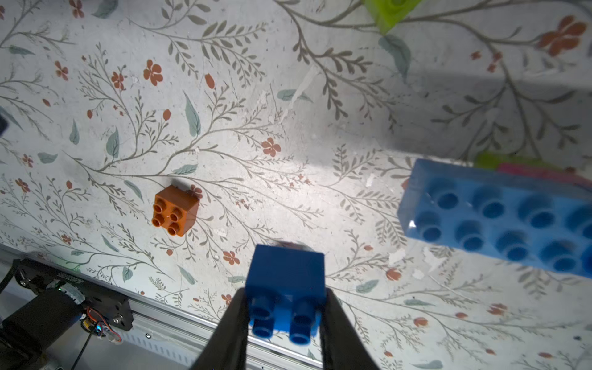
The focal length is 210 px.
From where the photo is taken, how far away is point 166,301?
27.9cm

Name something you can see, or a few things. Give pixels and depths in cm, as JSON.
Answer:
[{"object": "long blue brick", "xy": [499, 217], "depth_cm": 8.2}, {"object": "dark blue square brick", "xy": [285, 278], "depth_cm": 8.4}]

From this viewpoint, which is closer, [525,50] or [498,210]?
[498,210]

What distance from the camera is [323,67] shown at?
130 mm

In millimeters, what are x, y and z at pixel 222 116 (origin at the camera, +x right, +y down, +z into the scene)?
(-50, -46, 159)

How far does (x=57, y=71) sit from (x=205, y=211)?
168 millimetres

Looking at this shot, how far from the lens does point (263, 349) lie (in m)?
0.270

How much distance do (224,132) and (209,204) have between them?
0.226ft

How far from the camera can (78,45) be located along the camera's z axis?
16.4 centimetres

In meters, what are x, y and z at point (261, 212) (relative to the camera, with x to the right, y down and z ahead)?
(-0.023, 0.026, 0.184)

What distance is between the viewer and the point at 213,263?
227 mm

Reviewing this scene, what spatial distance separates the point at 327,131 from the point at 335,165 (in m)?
0.024

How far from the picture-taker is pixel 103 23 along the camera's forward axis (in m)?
0.153

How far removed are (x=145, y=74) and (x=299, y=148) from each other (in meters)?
0.130

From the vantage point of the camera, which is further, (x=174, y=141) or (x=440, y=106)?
(x=174, y=141)

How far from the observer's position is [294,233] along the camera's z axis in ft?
0.607

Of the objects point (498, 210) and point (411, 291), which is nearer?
point (498, 210)

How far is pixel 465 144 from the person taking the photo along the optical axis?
12.8cm
